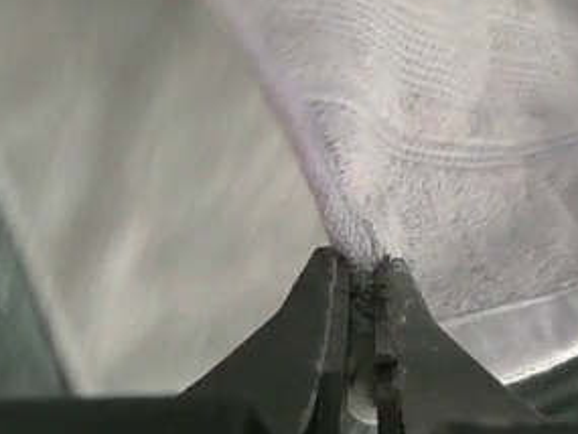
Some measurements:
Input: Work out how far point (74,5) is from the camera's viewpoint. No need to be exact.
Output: The distance between the lens and point (74,5) is 33 cm.
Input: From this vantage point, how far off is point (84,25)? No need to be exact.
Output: The camera depth at point (84,25) is 34 cm.
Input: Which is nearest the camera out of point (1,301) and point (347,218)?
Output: Looking at point (1,301) and point (347,218), the camera sits closer to point (347,218).
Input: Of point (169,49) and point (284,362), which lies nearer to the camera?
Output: The nearer to the camera, of point (169,49) and point (284,362), is point (284,362).
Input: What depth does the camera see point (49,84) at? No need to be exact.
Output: The depth of point (49,84) is 34 cm.
